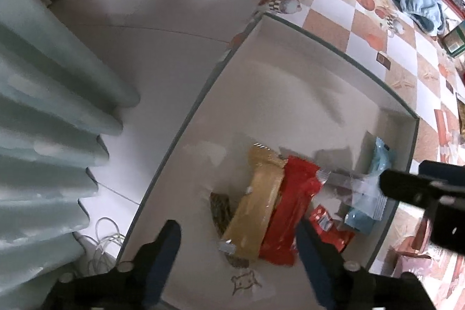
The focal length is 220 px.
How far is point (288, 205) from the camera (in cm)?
18.0
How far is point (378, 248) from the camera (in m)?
0.168
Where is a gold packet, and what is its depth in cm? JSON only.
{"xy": [257, 207], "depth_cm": 17.5}
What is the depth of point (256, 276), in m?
0.184
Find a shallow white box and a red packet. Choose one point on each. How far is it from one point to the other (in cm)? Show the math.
Shallow white box: pixel (296, 98), depth ≈ 20.8 cm
Red packet: pixel (292, 207), depth ≈ 18.0 cm
Gap in the image plane ≈ 10.6 cm
Depth gap = 20.8 - 18.0 = 2.8 cm
Straight-line distance = sqrt(gap in the image plane^2 + depth gap^2) = sqrt(10.6^2 + 2.8^2) = 11.0 cm
